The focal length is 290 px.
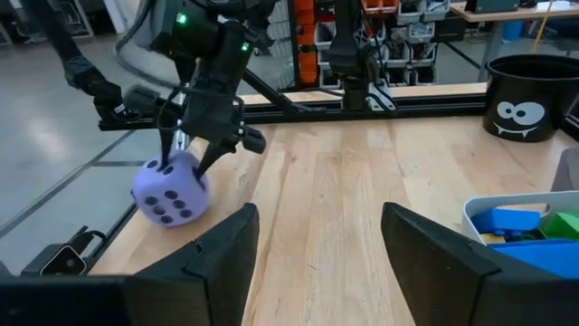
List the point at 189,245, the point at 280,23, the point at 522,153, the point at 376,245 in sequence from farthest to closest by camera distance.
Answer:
the point at 280,23
the point at 522,153
the point at 376,245
the point at 189,245

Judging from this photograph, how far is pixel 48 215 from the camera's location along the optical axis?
5.561 ft

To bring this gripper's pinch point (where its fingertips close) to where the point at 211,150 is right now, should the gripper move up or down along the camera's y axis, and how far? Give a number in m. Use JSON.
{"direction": "up", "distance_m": 0.039}

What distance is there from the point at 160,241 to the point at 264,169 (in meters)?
0.20

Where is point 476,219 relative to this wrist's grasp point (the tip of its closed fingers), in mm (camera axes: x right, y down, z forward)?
(175, 35, 181)

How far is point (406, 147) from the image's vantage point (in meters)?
0.53

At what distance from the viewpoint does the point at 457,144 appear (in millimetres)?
522

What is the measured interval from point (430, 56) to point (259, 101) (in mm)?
1752

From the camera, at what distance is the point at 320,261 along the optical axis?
351 millimetres

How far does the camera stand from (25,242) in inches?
60.11

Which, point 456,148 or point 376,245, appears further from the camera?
point 456,148

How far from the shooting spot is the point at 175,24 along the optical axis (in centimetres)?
28.4

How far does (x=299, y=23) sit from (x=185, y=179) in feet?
7.69

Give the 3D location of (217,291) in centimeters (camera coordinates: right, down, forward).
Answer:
(-1.6, 2.7, 6.4)

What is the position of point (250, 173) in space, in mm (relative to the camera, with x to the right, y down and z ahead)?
(-73, 14, 520)

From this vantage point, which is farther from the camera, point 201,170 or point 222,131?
point 201,170

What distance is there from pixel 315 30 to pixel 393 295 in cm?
234.1

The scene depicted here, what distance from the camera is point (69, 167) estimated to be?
7.022 ft

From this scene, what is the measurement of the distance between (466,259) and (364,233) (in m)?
0.33

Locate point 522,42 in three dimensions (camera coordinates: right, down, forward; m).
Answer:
(2.230, -1.192, 2.788)

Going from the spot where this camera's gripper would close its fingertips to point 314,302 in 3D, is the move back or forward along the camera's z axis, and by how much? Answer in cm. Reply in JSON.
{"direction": "forward", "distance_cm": 19.9}

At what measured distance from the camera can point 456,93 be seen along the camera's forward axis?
0.66m

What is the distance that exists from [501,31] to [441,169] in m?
2.33

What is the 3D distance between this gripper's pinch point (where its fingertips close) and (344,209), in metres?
0.32

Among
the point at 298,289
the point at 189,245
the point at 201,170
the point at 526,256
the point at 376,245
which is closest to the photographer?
the point at 189,245

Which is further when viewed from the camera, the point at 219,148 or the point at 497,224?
the point at 219,148

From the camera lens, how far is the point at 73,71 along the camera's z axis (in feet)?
1.98
